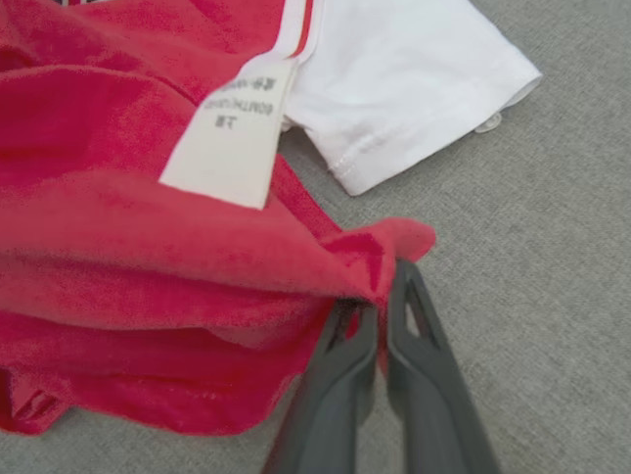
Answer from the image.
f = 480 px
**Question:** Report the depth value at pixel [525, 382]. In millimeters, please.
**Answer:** Approx. 146 millimeters

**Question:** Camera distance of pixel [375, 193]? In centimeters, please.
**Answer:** Approx. 17.4 centimeters

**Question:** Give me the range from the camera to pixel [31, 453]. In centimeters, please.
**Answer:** Approx. 15.5 centimeters

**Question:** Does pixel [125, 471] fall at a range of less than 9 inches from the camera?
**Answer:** Yes

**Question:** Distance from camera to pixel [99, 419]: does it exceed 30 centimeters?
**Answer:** No

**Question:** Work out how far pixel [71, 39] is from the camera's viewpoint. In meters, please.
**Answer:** Approx. 0.149 meters

